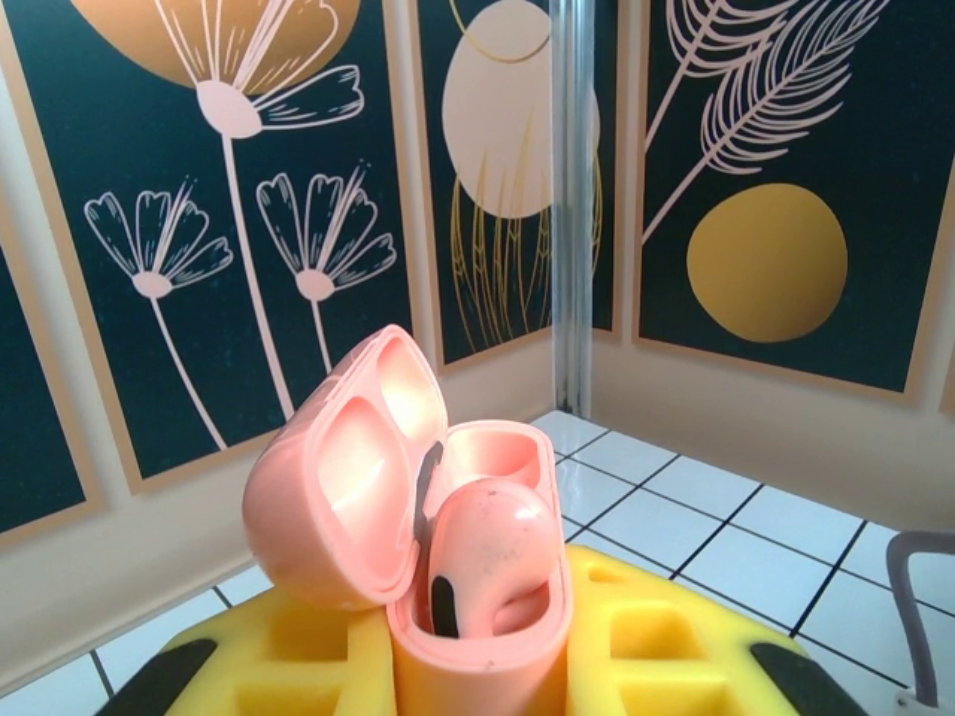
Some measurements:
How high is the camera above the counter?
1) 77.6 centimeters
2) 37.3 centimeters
2

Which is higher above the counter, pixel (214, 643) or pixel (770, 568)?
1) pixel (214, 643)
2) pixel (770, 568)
1

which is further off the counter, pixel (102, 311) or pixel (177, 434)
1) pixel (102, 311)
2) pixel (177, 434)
1

